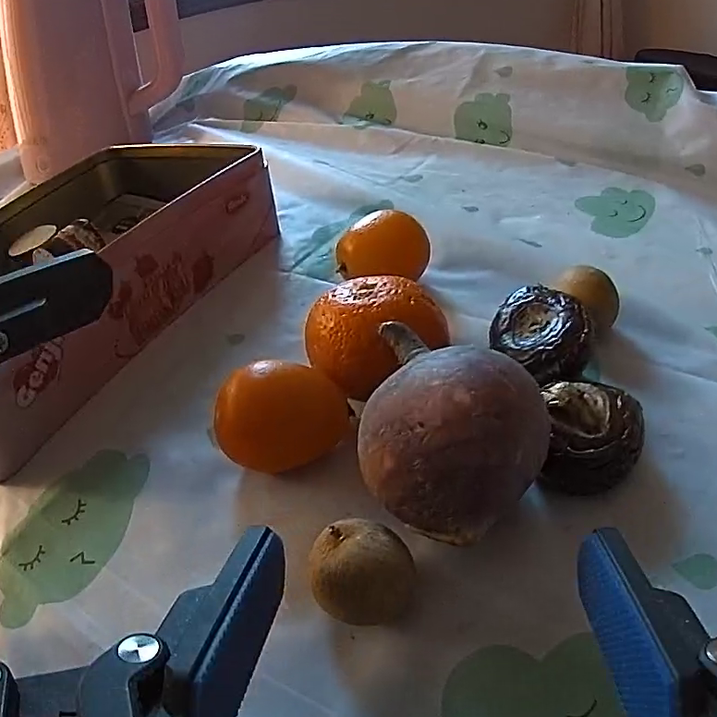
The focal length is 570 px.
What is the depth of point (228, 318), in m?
0.228
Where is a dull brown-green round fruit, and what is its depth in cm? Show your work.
Pixel: (362, 570)
Edge pixels: (309, 571), (415, 571)
Apparent size = 415 - 309 = 106 px
True size ~ 2.4 cm
Depth = focal length * true size / apparent size = 570 * 2.4 / 106 = 12.9 cm
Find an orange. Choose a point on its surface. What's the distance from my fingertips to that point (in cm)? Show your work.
Where the fingertips would meet: pixel (432, 544), depth ~ 12.9 cm
Orange: pixel (280, 412), depth ~ 15.4 cm
Forward = object depth - fingertip depth = 15.4 - 12.9 = 2.5 cm
Right of the fingertips ~ -4.2 cm
Down from the fingertips ~ -3.0 cm
Total distance = sqrt(forward**2 + right**2 + down**2) = sqrt(2.5**2 + (-4.2)**2 + (-3.0)**2) = 5.7 cm
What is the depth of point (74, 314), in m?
0.117
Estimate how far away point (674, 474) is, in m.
0.160
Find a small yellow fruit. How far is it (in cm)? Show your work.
Pixel: (583, 283)
Edge pixels: (568, 269), (617, 317)
Apparent size = sqrt((617 - 568)**2 + (317 - 269)**2) = 69 px
True size ~ 2.6 cm
Depth = focal length * true size / apparent size = 570 * 2.6 / 69 = 21.5 cm
